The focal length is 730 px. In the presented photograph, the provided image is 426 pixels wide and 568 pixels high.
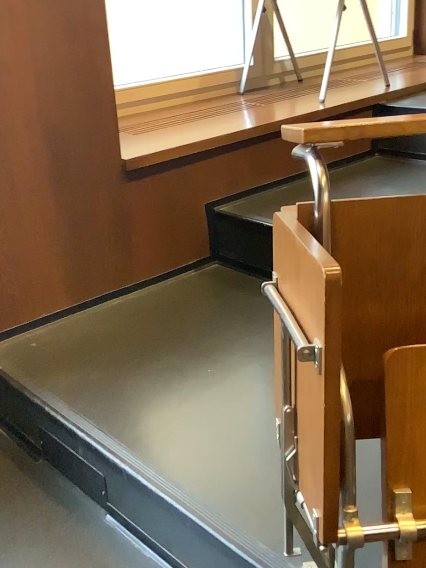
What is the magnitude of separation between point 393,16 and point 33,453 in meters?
3.41

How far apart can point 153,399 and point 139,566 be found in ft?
1.40

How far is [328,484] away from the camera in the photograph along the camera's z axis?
1024 millimetres

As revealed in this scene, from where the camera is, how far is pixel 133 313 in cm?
239

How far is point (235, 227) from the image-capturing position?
2.57 metres

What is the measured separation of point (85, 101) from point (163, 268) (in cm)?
69

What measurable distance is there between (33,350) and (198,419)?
63 centimetres

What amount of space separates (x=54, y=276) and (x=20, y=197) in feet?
0.95

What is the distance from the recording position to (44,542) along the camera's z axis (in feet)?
5.55

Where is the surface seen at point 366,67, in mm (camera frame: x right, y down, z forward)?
(817, -1160, 3864)

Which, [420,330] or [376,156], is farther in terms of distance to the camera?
[376,156]

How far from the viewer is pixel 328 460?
1.00 m

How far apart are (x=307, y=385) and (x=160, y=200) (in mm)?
1625

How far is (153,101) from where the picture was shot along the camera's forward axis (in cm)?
314

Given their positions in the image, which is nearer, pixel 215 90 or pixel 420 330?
pixel 420 330

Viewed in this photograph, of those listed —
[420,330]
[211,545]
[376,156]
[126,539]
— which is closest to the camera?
[420,330]

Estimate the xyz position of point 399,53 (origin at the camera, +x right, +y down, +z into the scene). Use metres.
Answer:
(1.09, -1.34, 4.21)

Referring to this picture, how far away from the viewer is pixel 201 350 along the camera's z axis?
84.2 inches

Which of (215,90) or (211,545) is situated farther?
(215,90)

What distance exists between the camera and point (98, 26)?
2.15 metres

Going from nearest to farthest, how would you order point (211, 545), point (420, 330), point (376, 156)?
1. point (420, 330)
2. point (211, 545)
3. point (376, 156)

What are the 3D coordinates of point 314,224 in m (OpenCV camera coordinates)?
(0.15, -0.09, 1.08)

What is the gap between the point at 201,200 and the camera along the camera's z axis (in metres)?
2.66
